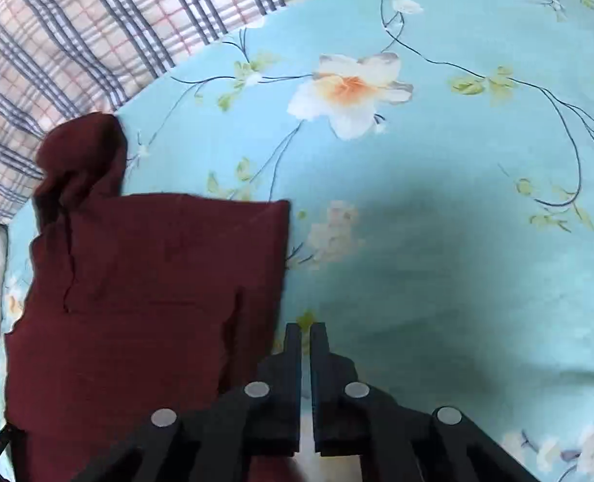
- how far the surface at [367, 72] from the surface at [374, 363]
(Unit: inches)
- It comes to 8.7 inches.
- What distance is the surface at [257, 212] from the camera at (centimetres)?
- It's about 20.3 centimetres away.
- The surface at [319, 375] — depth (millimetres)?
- Approximately 85 millimetres.
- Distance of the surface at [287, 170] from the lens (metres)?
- I'd say 0.217 metres.
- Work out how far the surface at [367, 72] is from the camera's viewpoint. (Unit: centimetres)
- Roughly 21.9 centimetres.
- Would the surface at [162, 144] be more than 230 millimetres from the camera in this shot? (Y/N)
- Y
